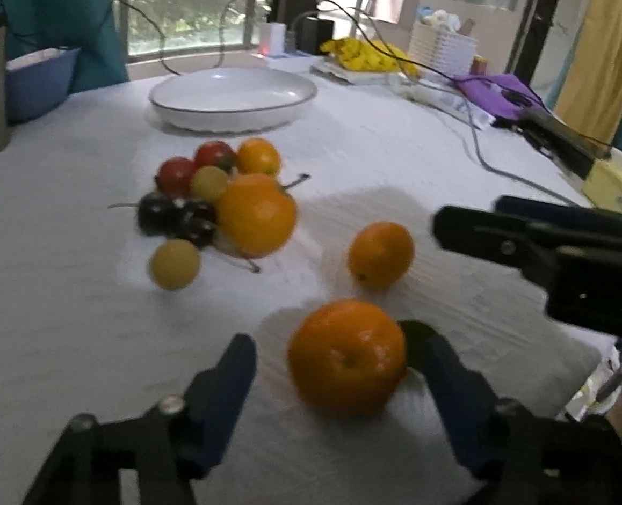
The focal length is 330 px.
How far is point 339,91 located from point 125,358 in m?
0.413

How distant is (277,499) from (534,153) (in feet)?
1.547

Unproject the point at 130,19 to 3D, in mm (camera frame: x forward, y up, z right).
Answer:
(1287, 1292, -1037)

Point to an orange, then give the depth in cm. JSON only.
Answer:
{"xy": [346, 358], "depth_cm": 10.1}

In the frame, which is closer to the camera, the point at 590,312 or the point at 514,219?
the point at 590,312

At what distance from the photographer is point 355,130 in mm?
316

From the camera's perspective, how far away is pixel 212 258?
17.1 centimetres

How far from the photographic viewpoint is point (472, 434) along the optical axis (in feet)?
0.212

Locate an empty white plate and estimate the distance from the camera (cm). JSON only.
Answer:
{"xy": [232, 119], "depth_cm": 25.5}

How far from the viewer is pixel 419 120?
1.201 feet

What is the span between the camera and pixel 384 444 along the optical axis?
111 mm

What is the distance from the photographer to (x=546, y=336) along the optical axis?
15.3 cm

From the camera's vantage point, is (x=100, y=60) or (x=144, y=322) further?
(x=100, y=60)

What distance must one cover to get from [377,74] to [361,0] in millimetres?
1995

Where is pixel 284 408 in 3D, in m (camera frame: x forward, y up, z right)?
(0.118, -0.061, -0.011)

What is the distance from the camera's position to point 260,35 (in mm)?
447

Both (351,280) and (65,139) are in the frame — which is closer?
(351,280)

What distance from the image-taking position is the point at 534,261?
8.3 cm
